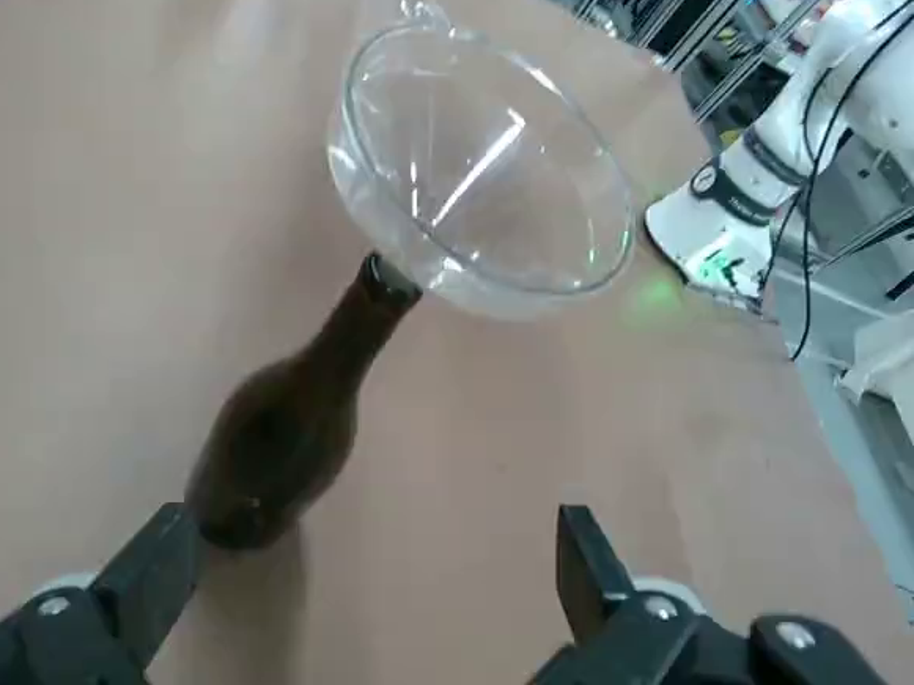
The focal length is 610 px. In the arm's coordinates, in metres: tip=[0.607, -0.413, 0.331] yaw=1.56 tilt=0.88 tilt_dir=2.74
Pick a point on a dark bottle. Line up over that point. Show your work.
Dark bottle: pixel (282, 433)
Spot straight below the gripper: (197, 678)
Gap right in the image ≈ 0.002 m
Gap up in the image ≈ 0.101 m
Image right, in the arm's axes = (cos(yaw), sin(yaw)) = (cos(1.56), sin(1.56)) = (0.011, 1.000)
Image up, in the arm's axes = (-sin(yaw), cos(yaw)) = (-1.000, 0.011)
Move = gap right × image right + gap up × image up = 0.002 × (0.011, 1.000) + 0.101 × (-1.000, 0.011) = (-0.101, 0.003) m
Goal = tip + move = (0.607, -0.413) + (-0.101, 0.003) = (0.506, -0.410) m
Length of the move = √((-0.101)² + 0.003²) = 0.101 m
Lined up already (within 0.02 m)? 0.101 ≥ 0.02, so no
